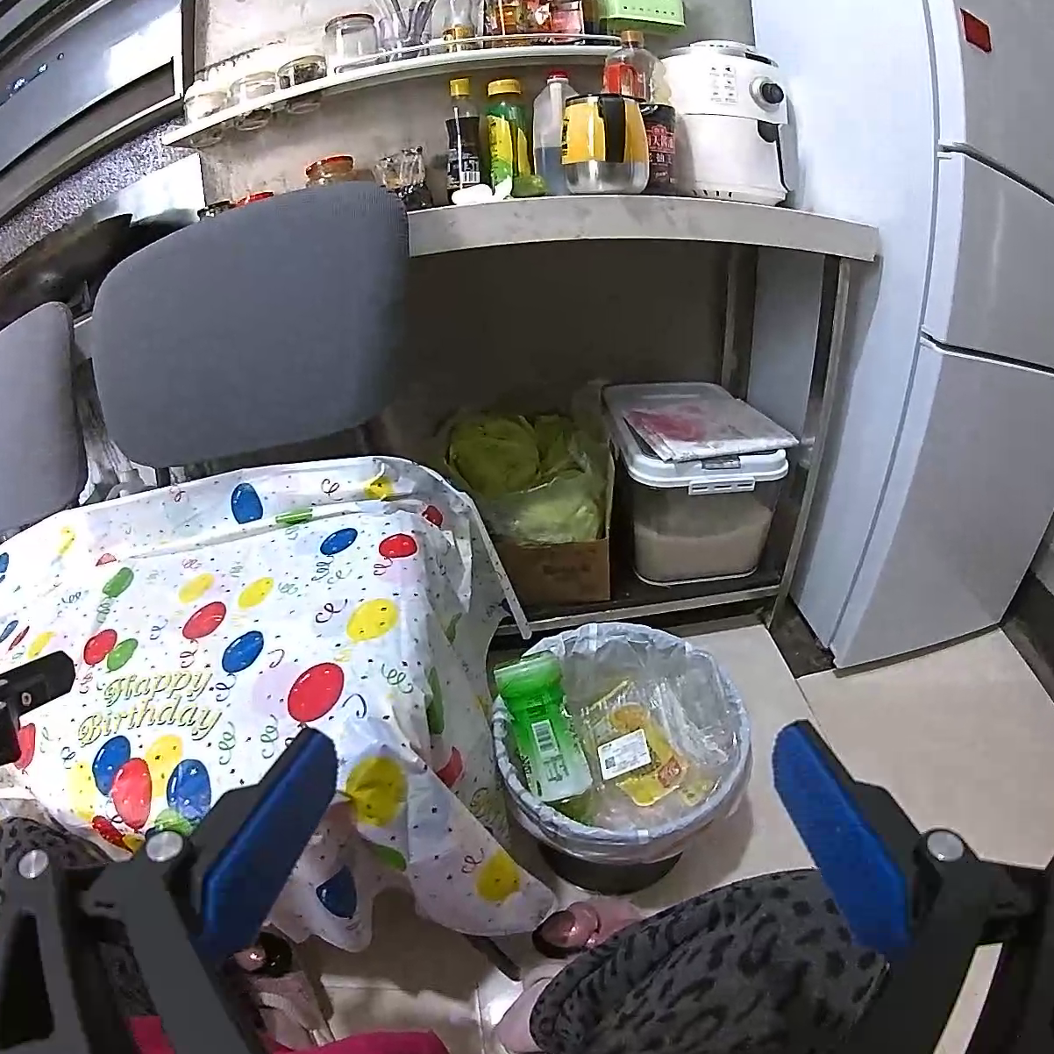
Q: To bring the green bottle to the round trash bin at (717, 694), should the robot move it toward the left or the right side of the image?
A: right
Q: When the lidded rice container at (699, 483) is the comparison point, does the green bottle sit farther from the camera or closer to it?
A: closer
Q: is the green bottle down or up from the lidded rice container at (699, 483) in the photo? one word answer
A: down
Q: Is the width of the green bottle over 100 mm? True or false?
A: false
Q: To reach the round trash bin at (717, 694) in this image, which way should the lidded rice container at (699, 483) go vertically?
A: down
